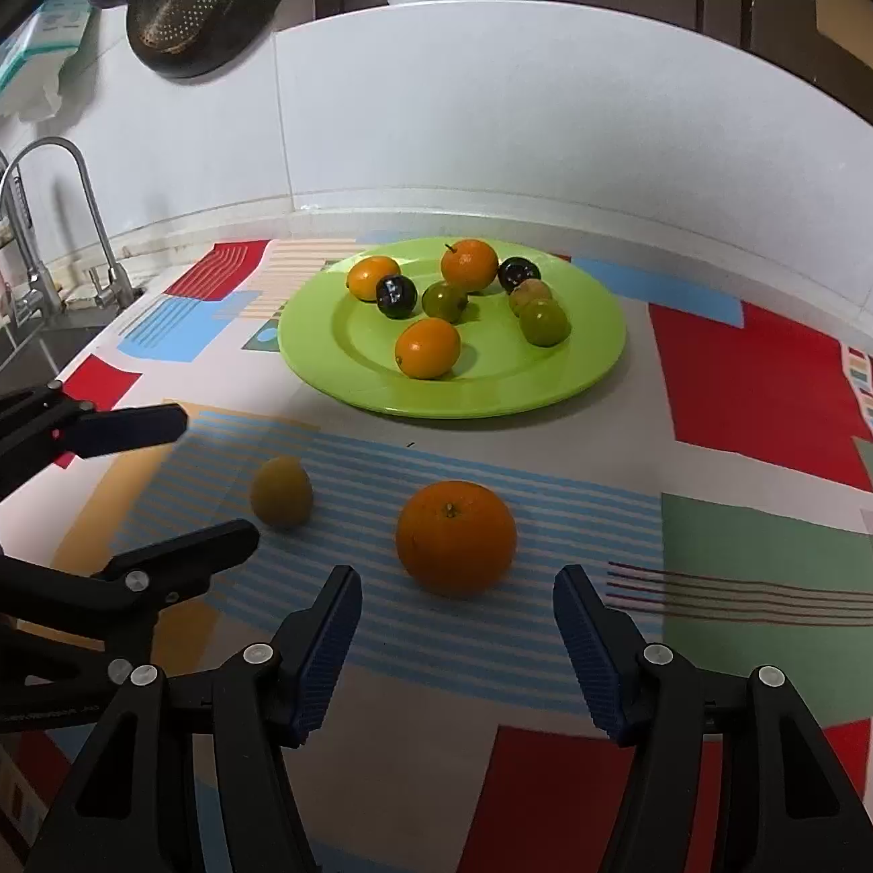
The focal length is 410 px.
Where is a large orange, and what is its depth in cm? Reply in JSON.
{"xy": [456, 538], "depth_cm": 12.8}
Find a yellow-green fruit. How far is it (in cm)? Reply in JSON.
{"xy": [281, 492], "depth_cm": 15.0}
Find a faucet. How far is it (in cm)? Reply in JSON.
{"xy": [124, 292], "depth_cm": 33.9}
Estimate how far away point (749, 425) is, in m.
0.21
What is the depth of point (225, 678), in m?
0.06
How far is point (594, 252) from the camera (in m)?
0.30
